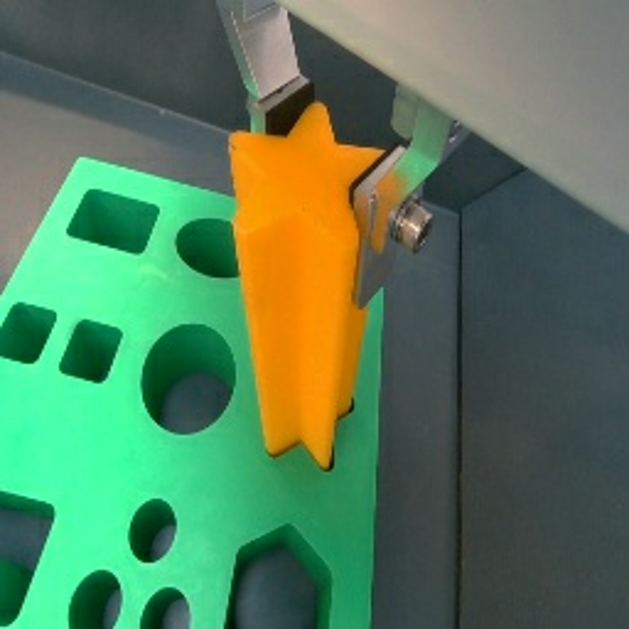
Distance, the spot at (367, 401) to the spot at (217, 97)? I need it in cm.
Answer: 27.1 centimetres.
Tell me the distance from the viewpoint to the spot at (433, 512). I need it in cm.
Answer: 25.6 centimetres.
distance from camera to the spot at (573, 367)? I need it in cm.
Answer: 24.2 centimetres.
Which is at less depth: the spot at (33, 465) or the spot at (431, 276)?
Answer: The spot at (33, 465).
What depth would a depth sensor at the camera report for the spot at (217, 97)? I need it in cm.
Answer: 36.9 centimetres.
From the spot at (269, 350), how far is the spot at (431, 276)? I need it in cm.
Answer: 23.3 centimetres.
